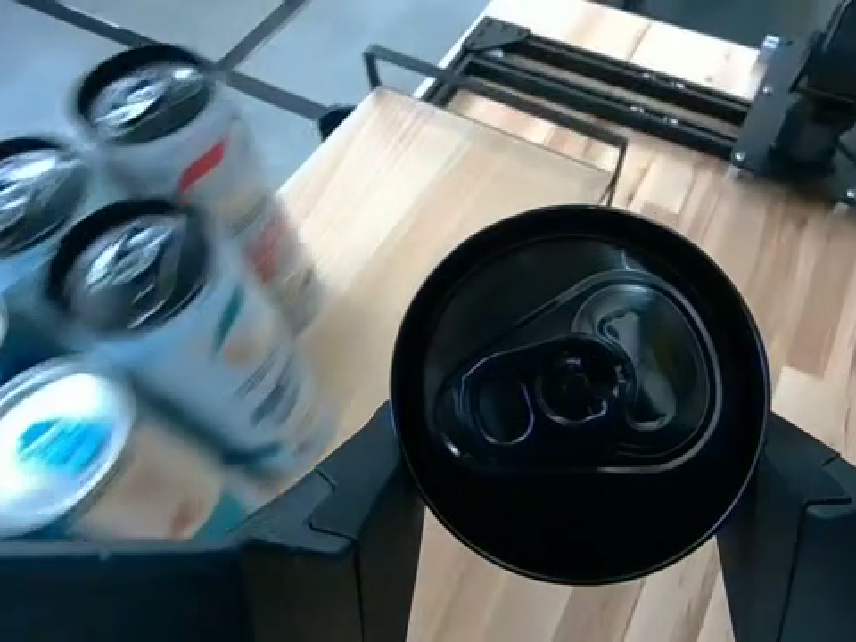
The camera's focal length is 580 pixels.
(1) To shove the lid at x=38, y=444 toward the middle of the image, which side of it do you press on, right or left?
Solution: left
(2) Sweeping your eyes across from the left edge, would the lid at x=38, y=444 be seen after or before the midpoint?
Solution: before
(3) To drag the canned beverage at x=156, y=113 away from the centre of the photo, which way should it be pulled, right or left?
Solution: left
